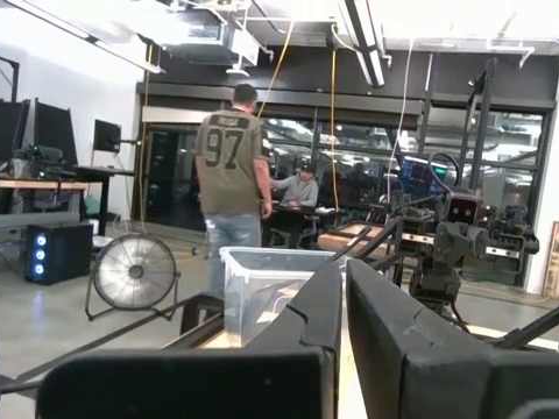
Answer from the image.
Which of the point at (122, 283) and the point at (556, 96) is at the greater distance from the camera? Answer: point at (556, 96)
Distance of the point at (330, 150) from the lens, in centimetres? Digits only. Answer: 490
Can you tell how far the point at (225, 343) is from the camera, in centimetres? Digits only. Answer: 63
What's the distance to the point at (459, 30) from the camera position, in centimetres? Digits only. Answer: 412
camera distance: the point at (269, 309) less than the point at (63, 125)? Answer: yes
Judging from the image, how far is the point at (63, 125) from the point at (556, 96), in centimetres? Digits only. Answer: 531
